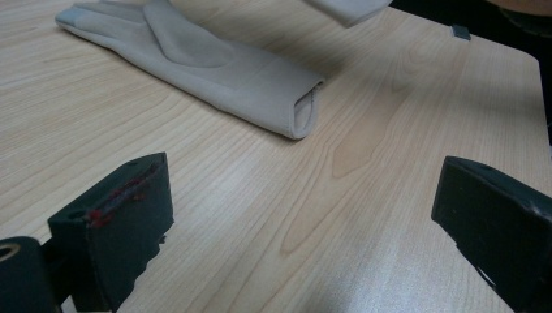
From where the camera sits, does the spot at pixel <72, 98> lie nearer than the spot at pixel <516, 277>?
no
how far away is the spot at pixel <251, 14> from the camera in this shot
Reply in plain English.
Along the camera's viewing axis, the spot at pixel <251, 14> is 12.9 in out.
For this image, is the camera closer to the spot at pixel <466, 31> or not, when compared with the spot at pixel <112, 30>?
no
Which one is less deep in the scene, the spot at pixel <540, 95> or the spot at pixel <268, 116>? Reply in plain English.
Of the spot at pixel <540, 95> and the spot at pixel <268, 116>, the one in front from the camera's view is the spot at pixel <268, 116>.
